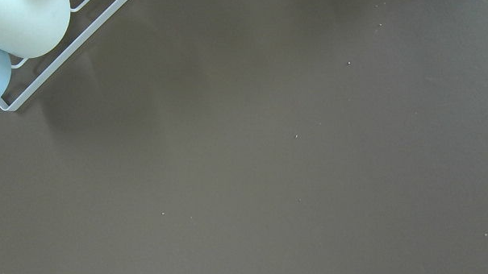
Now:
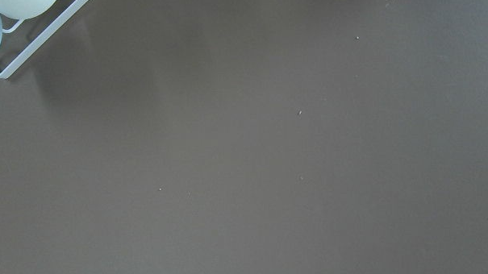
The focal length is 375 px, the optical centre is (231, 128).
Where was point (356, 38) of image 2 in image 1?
[348, 63]
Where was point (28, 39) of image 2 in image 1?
[35, 73]
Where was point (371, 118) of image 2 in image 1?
[365, 140]
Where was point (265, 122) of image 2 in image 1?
[263, 147]
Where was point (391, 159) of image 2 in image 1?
[387, 179]
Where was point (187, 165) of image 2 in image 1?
[189, 190]
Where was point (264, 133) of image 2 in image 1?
[263, 157]
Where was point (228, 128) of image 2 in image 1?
[228, 153]
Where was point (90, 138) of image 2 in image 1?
[95, 166]
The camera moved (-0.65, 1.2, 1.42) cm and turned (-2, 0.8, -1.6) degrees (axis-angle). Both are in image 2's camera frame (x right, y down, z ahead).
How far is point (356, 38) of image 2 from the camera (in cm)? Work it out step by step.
Match in image 1: (348, 63)
Lens distortion: small
Without the rotation = (348, 63) rotated by (2, -0.8, 1.6) degrees = (345, 53)
Shift in y = 53 - 38 = 15 px
Pixels from centre = 53 - 128 = -75 px
Depth = (focal length · move down - pixels from centre · move ahead) / shift = (375 · 1.2 - (-75) · 1.42) / 15 = (450 - (-106.5)) / 15 = 556.5 / 15 = 37.1 cm
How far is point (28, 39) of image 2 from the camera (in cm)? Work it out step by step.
Match in image 1: (35, 73)
Lens distortion: small
Without the rotation = (35, 73) rotated by (2, -0.8, 1.6) degrees = (29, 53)
Shift in y = 53 - 39 = 14 px
Pixels from centre = 53 - 128 = -75 px
Depth = (focal length · move down - pixels from centre · move ahead) / shift = (375 · 1.2 - (-75) · 1.42) / 14 = (450 - (-106.5)) / 14 = 556.5 / 14 = 39.8 cm
